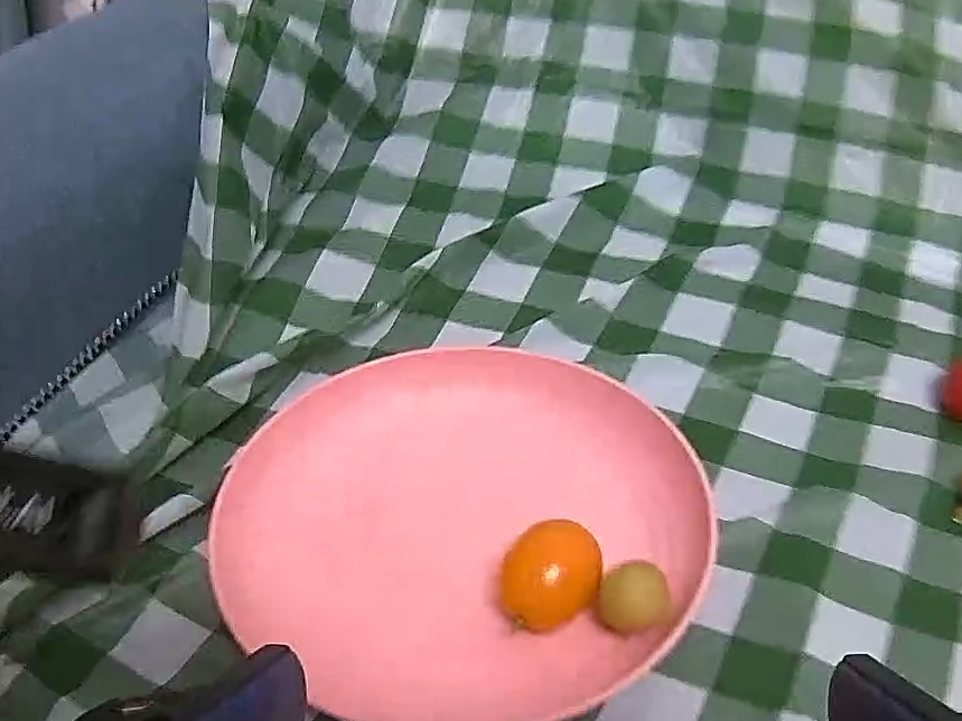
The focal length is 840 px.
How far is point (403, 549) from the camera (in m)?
0.335
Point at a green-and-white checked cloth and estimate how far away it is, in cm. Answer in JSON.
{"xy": [754, 67], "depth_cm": 52.4}
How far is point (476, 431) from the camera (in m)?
0.378
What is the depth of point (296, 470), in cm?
35.2
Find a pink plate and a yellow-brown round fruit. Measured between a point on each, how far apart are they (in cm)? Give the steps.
Pink plate: pixel (367, 516), depth: about 34.5 cm
Yellow-brown round fruit: pixel (635, 592), depth: about 29.6 cm
Difference across the image: about 11.0 cm
Depth difference = 34.5 - 29.6 = 4.9 cm
Total distance = sqrt(difference across the image^2 + depth difference^2) = sqrt(11.0^2 + 4.9^2) = 12.0 cm
